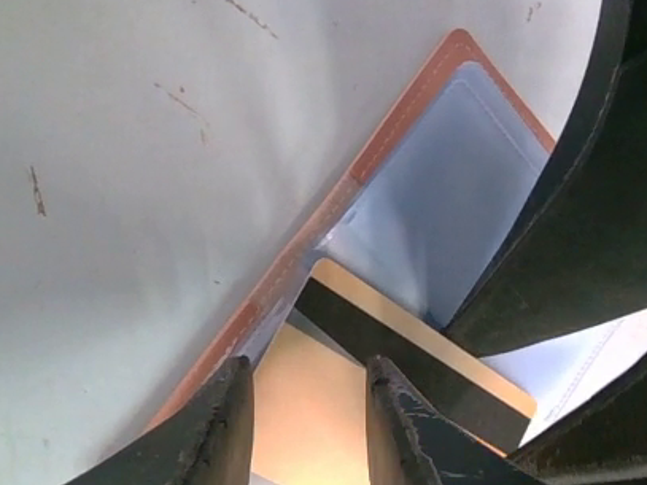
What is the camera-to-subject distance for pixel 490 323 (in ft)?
0.595

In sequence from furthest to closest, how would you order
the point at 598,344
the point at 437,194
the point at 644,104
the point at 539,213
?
the point at 598,344 > the point at 437,194 > the point at 539,213 > the point at 644,104

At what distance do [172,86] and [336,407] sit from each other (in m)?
0.090

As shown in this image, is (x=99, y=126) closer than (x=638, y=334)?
Yes

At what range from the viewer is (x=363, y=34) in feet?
0.615

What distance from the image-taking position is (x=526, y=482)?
0.080 meters

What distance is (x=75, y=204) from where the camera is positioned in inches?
5.94

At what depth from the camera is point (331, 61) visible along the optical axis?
0.599ft

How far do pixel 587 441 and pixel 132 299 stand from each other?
0.101m

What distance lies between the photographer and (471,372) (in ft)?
0.633

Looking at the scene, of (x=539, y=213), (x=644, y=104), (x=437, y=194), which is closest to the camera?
(x=644, y=104)

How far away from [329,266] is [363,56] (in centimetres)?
5.8

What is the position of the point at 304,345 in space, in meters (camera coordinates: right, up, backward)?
(-0.005, -0.026, -0.173)

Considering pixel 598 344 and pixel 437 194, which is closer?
pixel 437 194

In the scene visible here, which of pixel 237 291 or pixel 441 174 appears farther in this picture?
pixel 441 174

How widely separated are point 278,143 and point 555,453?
98 millimetres

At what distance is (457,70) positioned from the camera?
0.666ft

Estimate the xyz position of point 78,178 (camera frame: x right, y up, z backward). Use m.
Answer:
(-0.054, 0.014, -0.151)

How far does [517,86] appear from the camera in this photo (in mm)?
214

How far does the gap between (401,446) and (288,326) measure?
0.082 m

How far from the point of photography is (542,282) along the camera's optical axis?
0.167 metres

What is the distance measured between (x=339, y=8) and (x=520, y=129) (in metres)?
0.070

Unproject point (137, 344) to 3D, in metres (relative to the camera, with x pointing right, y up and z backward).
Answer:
(-0.043, -0.024, -0.157)
